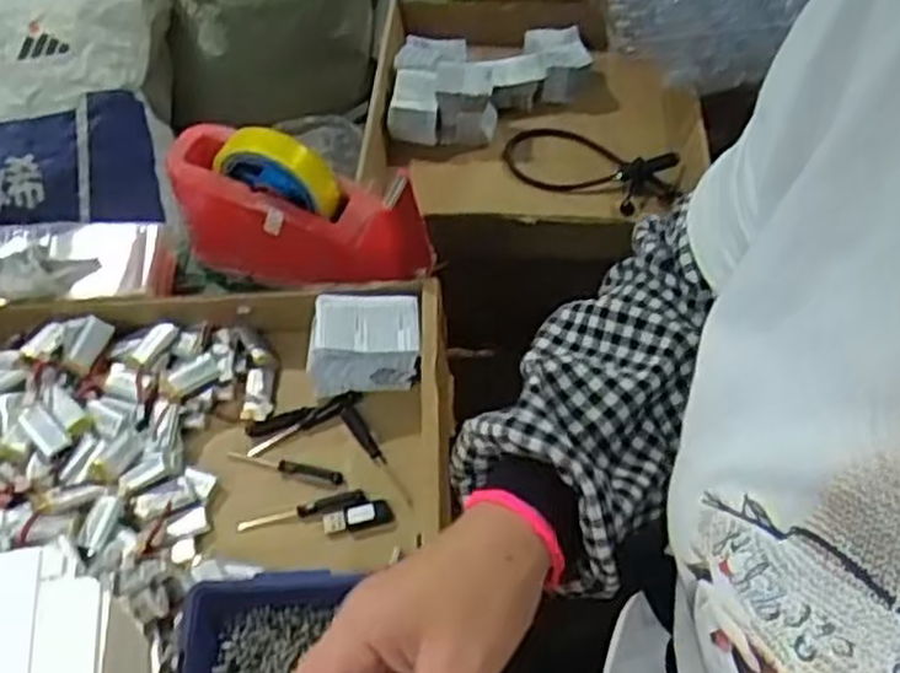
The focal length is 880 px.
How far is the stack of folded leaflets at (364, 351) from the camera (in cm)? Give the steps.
Edge pixels: (308, 345), (420, 345)
Real span ≈ 8.2 cm
Span in the image = 420 - 308 = 112 px
Distance from the camera = focal length × real span / span in the image = 880 × 8.2 / 112 = 64.4 cm
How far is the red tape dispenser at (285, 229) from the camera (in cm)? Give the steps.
Edge pixels: (172, 190), (435, 256)
Real span ≈ 20.9 cm
Span in the image = √((435 - 172)² + (256 - 190)²) = 271 px
Distance from the camera = focal length × real span / span in the image = 880 × 20.9 / 271 = 67.9 cm
